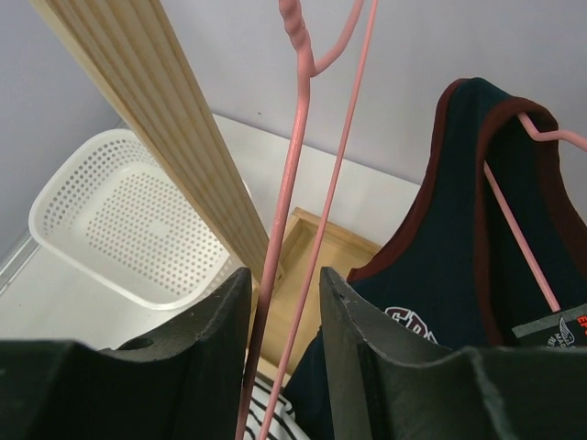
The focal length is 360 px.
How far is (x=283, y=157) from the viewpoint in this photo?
686 millimetres

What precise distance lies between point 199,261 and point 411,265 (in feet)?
1.272

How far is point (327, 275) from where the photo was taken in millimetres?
130

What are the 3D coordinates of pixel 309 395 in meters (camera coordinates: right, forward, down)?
(0.020, 0.441, 0.213)

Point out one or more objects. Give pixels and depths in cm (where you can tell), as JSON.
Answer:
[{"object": "white perforated basket", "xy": [119, 220], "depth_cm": 65.9}, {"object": "pink hanger", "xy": [291, 174]}]

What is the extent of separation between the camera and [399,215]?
60.6 cm

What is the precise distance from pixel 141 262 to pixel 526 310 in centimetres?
57.1

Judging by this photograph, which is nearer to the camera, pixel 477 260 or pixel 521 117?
pixel 521 117

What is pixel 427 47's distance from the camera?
403mm

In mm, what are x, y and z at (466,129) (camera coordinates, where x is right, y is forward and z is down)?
(110, 226, -59)

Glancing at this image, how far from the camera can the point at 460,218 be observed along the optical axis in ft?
0.823

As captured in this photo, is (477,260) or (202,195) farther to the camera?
(202,195)

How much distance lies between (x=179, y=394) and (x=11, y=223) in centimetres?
85.3

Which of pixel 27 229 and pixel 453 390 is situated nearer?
pixel 453 390

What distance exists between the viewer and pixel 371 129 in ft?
1.865

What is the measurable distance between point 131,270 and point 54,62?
41.4 centimetres

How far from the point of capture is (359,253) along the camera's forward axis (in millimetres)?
561

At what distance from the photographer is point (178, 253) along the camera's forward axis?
0.617m
